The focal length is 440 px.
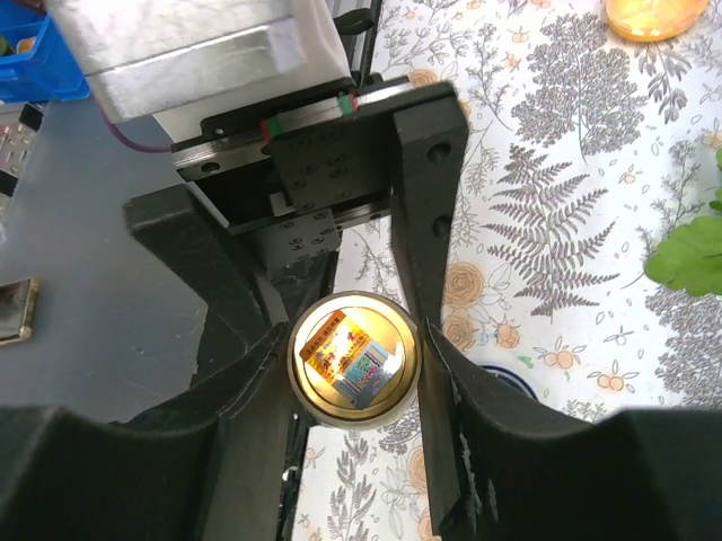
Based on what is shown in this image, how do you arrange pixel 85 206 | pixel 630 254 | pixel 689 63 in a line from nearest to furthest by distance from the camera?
pixel 630 254 < pixel 689 63 < pixel 85 206

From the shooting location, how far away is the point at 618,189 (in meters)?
0.352

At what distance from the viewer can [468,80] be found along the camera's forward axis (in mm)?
429

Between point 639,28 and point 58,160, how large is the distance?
70.0cm

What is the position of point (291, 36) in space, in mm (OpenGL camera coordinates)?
(-13, 45, -83)

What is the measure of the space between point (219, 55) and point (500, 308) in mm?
313

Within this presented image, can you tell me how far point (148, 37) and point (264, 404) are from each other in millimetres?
76

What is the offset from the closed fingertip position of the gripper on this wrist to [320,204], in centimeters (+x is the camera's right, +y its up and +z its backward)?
(-1.4, 4.7, -2.3)

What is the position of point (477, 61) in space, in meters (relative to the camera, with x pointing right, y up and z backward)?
(0.114, 0.211, -0.433)

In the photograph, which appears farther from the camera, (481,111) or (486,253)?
(481,111)

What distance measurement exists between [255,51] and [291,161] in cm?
5.9

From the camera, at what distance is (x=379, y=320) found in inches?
5.19

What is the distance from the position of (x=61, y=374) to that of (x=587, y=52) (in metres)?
0.627

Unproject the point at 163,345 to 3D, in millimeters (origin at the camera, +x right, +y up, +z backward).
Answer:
(-202, -72, -450)

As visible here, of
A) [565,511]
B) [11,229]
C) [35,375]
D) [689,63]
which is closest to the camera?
[565,511]

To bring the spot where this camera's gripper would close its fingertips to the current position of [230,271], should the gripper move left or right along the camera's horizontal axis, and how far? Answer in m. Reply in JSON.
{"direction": "left", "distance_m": 0.043}

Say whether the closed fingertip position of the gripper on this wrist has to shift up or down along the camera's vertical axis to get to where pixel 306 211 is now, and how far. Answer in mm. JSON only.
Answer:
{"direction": "up", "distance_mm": 44}

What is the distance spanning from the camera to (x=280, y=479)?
0.119 metres

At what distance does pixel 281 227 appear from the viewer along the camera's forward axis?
0.596ft

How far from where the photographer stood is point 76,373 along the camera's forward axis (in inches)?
18.84

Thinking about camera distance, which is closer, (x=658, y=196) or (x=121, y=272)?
(x=658, y=196)

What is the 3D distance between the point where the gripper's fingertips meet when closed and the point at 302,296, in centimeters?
27.4

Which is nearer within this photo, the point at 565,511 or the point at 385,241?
the point at 565,511

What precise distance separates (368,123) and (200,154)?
53 millimetres

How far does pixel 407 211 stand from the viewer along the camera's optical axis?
151 millimetres

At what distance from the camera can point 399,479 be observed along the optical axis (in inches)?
13.37

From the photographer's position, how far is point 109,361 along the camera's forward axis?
46.8cm
